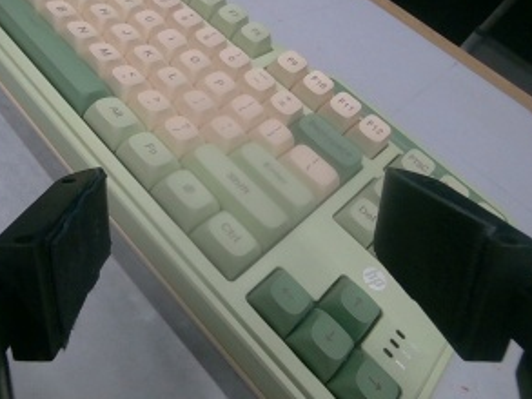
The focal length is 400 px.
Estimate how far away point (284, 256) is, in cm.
15.2
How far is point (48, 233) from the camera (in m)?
0.069
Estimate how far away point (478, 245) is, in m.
0.071
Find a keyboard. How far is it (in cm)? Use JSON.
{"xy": [246, 149], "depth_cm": 17.3}
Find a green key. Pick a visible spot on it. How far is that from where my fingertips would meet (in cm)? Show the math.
Where the fingertips would meet: at (242, 204), depth ≈ 11.2 cm
Green key: at (280, 301), depth ≈ 13.4 cm
Forward = object depth − fingertip depth = 13.4 − 11.2 = 2.2 cm
Right of the fingertips ≈ 1.4 cm
Down from the fingertips ≈ 3.4 cm
Distance = √(forward² + right² + down²) = √(2.2² + 1.4² + 3.4²) = 4.3 cm
